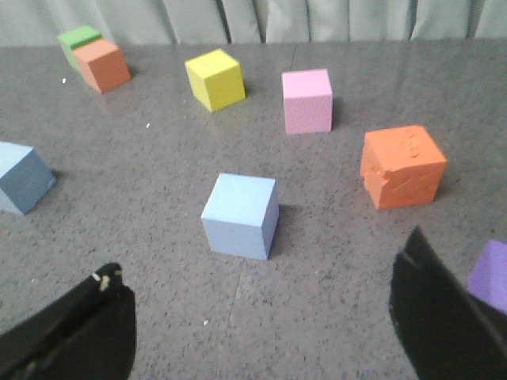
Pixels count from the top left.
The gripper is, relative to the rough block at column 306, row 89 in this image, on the left.
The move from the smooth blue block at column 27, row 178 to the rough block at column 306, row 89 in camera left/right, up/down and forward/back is 13.3 inches right, 4.4 inches up and 0.9 inches forward.
